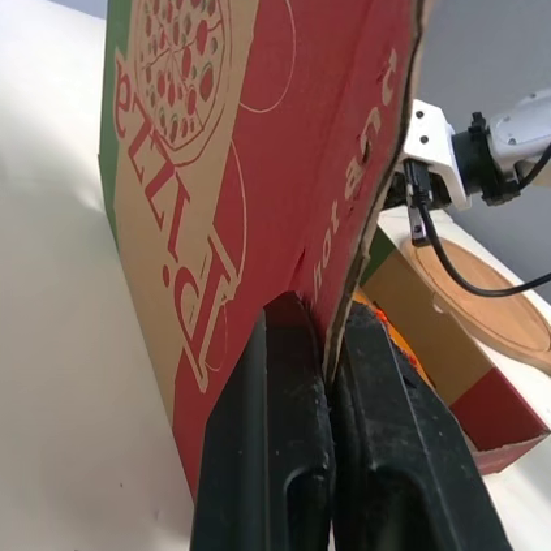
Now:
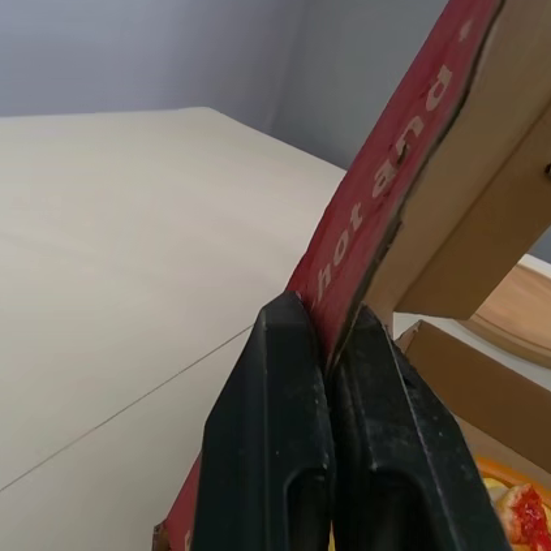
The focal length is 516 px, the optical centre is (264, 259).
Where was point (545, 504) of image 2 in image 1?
hidden
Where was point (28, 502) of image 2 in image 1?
[40, 194]
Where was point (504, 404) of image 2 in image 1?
[394, 305]
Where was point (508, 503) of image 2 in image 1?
hidden
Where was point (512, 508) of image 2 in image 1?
hidden
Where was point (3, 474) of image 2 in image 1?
[33, 178]
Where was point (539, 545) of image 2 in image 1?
hidden
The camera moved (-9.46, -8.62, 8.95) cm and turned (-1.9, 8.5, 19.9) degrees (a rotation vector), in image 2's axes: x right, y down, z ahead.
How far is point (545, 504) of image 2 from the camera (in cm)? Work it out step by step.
Match in image 1: hidden, so can't triangulate
Estimated depth ≈ 24.9 cm
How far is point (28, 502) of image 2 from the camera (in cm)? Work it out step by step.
Match in image 1: (40, 194)
Lens distortion: small
Corrected for the turn = (40, 194) rotated by (1.9, -8.5, -19.9) degrees = (-70, 272)
Shift in y = 272 - 502 = -230 px
Pixels from centre = 272 - 259 = 13 px
Depth = (focal length × move down - pixels from centre × move ahead) / shift = (516 × (-8.62) - 13 × 8.95) / (-230) = (-4447.92 - 116.35) / (-230) = -4564.27 / (-230) = 19.8 cm
